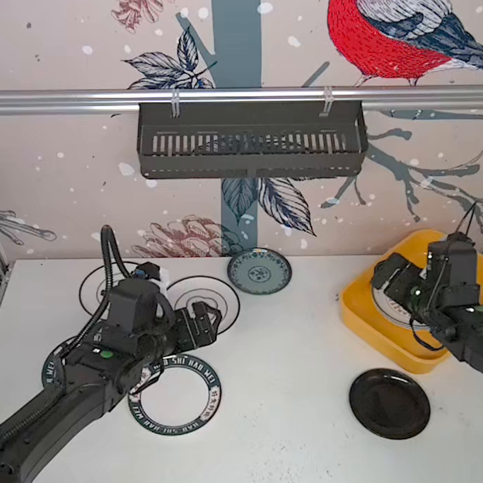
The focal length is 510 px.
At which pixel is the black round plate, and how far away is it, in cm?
(384, 402), 118.2 cm
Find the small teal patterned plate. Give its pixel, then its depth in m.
(254, 271), 1.209 m
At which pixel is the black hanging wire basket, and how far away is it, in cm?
(195, 141), 107.8 cm
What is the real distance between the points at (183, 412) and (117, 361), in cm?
36.2
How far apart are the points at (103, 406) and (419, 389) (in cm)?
65.5
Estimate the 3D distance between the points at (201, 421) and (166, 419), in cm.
6.5
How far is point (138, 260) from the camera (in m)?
1.236
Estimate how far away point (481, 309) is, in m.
0.667
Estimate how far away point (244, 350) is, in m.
1.083
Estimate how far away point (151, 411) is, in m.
0.968
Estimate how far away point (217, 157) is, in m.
1.061
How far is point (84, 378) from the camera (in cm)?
59.5
